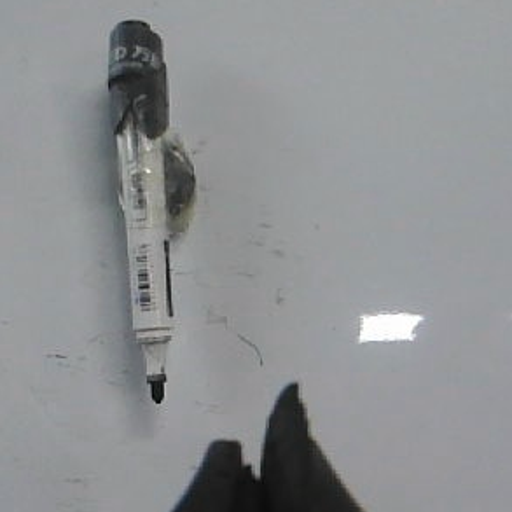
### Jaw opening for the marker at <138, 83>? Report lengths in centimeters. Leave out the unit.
1.6

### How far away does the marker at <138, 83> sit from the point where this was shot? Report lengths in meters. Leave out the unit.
0.306

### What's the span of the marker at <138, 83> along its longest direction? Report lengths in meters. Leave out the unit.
0.122

